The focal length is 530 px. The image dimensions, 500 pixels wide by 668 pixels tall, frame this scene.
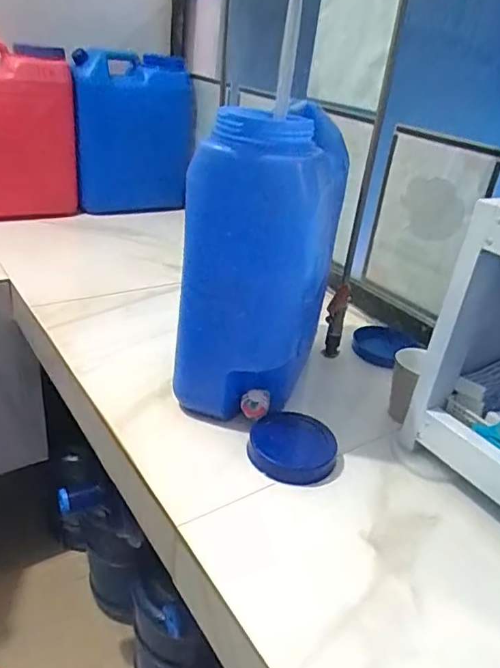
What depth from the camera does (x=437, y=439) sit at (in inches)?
28.31

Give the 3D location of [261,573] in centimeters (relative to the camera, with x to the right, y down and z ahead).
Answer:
(1.2, 25.5, 57.1)

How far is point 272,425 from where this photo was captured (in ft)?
2.412

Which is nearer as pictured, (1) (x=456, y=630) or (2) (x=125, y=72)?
(1) (x=456, y=630)

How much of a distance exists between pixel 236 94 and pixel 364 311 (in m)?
0.685

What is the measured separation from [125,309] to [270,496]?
52.9cm

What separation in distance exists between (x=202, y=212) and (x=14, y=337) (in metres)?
0.621

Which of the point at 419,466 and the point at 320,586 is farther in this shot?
the point at 419,466

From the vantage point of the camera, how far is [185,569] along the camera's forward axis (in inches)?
25.37

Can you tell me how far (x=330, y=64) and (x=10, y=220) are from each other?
897mm

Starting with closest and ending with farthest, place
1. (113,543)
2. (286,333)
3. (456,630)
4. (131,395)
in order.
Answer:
1. (456,630)
2. (286,333)
3. (131,395)
4. (113,543)

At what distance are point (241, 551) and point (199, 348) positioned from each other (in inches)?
10.43

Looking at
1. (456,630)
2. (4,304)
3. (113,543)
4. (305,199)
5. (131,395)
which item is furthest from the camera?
(113,543)

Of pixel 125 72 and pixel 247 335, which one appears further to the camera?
pixel 125 72

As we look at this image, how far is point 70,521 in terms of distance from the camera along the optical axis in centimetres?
148.0

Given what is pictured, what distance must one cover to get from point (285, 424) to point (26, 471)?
937mm

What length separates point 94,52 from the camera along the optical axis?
131.5 cm

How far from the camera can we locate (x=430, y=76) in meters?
1.035

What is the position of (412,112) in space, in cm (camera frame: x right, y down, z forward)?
(32.7, -44.6, 107.5)

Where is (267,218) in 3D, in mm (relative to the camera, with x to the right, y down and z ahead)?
(21, -137, 639)

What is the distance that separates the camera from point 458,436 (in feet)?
2.290

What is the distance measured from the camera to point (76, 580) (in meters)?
1.554

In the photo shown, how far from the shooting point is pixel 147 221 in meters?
1.499
